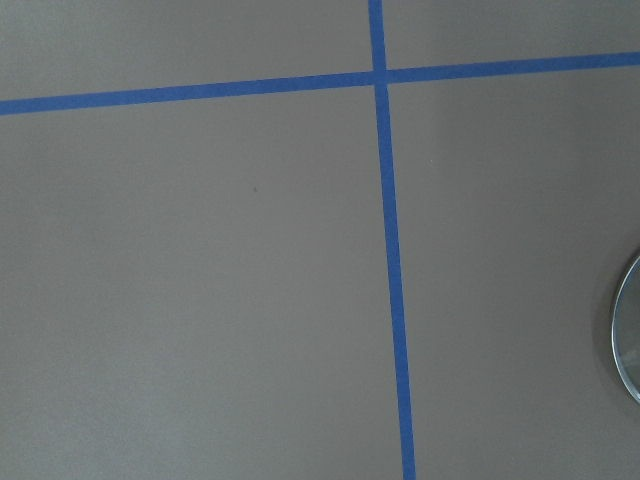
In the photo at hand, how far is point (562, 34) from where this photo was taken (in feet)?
1.14

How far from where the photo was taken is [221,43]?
1.121ft

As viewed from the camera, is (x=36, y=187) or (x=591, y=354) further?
(x=591, y=354)

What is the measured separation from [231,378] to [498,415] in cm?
21.4

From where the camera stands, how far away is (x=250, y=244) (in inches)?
13.94

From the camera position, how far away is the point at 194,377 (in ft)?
1.18

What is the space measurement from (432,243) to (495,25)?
0.17 m

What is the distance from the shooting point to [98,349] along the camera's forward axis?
14.05 inches

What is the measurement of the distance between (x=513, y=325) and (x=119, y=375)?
12.18 inches

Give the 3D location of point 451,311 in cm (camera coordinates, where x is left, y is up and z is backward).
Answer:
(-10.3, -5.4, -36.3)

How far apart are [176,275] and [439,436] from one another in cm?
24.3

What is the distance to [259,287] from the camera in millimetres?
357

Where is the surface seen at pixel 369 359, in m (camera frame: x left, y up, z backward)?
(-0.039, -0.092, -0.364)

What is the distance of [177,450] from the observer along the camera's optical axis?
36.5cm

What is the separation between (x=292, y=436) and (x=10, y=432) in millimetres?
220

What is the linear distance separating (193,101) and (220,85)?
2.3 centimetres

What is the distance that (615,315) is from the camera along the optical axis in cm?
35.9

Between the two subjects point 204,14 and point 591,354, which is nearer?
point 204,14

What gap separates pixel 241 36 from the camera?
0.34 m

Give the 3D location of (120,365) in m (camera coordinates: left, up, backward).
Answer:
(0.154, -0.095, -0.358)
